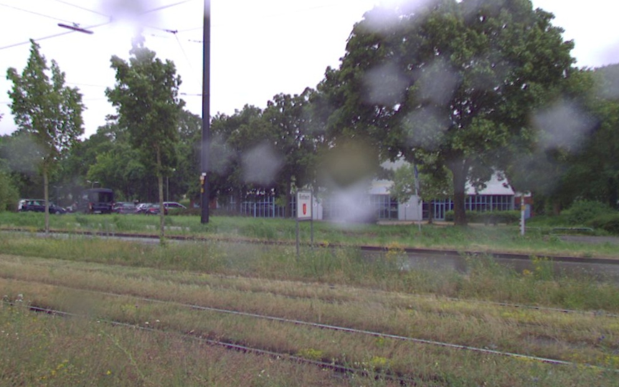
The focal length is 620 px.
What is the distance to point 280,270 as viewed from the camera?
12.9m

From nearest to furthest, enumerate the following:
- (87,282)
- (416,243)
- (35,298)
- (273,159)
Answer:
(35,298), (87,282), (416,243), (273,159)

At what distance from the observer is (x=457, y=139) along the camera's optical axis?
27360 millimetres

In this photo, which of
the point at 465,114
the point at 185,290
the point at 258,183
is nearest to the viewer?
the point at 185,290

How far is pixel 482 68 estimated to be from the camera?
26751mm

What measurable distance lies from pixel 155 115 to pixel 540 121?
21.1 metres

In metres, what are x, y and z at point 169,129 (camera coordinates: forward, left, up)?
(17.26, 4.00, 1.77)

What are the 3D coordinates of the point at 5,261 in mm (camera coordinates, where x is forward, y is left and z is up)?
(15167, 7772, -1688)

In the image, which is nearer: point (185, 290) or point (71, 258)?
point (185, 290)

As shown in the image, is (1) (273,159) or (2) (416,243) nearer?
(2) (416,243)

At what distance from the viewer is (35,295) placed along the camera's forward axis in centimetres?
918

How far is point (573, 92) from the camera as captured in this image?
96.8 feet

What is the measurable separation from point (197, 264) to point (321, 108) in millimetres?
24777

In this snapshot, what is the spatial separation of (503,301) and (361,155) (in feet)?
72.7

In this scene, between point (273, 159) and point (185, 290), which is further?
point (273, 159)

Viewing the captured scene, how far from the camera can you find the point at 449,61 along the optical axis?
95.6 ft

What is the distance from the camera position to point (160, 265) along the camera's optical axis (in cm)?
1420

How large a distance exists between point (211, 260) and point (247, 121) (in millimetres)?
39950

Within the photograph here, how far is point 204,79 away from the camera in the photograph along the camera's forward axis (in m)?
30.5

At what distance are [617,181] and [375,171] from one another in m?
26.5

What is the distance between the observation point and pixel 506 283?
33.1 feet

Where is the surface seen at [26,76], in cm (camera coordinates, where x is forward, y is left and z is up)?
(1966, 937, 378)

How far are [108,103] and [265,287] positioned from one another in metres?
10.1
